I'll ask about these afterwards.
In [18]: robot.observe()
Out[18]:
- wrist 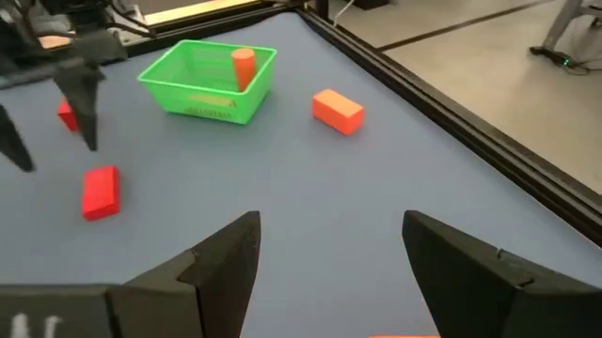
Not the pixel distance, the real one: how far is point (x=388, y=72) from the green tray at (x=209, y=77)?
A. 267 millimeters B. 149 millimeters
A

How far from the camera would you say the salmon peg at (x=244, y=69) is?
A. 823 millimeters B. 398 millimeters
B

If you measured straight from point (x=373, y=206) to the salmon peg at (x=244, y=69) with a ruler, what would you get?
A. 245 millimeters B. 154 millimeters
A

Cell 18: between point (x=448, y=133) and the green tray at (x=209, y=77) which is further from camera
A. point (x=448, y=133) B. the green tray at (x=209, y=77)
B

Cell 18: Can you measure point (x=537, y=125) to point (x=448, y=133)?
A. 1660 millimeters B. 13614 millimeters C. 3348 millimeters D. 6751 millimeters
A

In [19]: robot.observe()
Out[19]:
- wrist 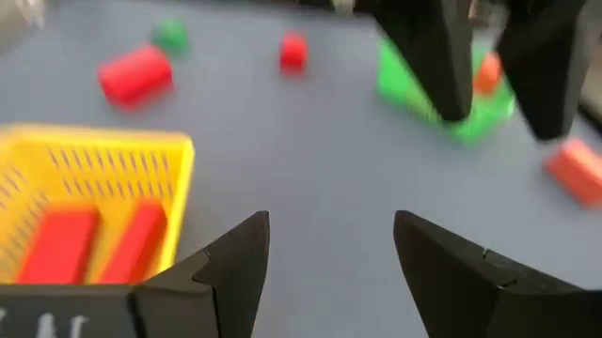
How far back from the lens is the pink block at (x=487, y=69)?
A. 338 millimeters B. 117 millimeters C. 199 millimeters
A

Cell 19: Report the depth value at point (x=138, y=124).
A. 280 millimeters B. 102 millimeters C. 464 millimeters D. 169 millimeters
A

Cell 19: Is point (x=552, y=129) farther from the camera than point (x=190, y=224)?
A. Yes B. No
B

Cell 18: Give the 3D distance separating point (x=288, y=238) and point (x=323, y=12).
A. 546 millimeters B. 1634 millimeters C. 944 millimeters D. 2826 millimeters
A

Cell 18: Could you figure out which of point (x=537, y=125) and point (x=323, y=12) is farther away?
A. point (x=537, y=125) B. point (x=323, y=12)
A

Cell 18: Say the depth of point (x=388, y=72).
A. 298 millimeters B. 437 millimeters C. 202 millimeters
B

